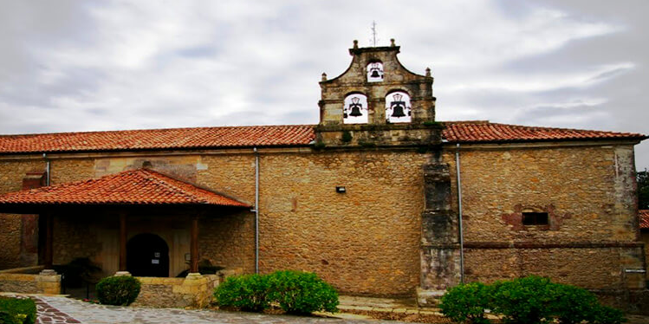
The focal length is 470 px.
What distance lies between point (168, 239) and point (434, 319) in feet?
30.1

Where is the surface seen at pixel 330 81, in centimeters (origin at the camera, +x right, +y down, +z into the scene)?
(21, -274, 1607)

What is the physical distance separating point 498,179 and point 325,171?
5.67m

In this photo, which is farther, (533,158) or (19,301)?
(533,158)

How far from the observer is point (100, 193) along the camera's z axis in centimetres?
1374

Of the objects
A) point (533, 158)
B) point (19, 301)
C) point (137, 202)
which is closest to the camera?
point (19, 301)

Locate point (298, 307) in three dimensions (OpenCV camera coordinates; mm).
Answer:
(-634, 3558, 11427)

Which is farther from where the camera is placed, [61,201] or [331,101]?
[331,101]

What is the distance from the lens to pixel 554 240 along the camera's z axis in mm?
14669

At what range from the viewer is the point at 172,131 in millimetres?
19207

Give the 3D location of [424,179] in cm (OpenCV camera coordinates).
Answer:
(314, 56, 1482)

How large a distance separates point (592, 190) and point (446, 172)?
467 centimetres

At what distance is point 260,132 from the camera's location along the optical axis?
1804cm

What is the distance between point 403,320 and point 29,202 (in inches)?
422

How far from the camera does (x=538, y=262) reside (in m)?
14.6

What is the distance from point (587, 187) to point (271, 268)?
10504 millimetres

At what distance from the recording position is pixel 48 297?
40.6 feet

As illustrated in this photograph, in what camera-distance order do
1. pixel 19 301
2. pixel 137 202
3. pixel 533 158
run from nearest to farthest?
pixel 19 301, pixel 137 202, pixel 533 158

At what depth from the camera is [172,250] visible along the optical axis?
15.9 m

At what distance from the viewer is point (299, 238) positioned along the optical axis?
1580 centimetres

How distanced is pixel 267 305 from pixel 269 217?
15.2 ft

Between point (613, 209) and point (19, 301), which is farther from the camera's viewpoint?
point (613, 209)

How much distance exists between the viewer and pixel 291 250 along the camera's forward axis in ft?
51.8
